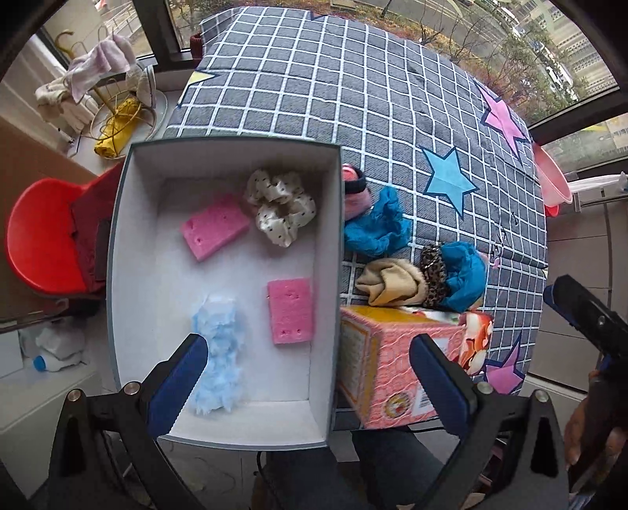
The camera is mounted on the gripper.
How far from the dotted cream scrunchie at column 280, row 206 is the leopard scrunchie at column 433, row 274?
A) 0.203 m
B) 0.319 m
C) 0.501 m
A

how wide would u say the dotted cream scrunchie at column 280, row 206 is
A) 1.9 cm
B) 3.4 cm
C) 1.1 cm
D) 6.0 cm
D

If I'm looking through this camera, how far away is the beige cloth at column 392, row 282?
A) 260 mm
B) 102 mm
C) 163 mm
A

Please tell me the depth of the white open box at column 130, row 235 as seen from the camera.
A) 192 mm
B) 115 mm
A

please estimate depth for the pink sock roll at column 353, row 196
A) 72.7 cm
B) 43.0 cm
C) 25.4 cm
C

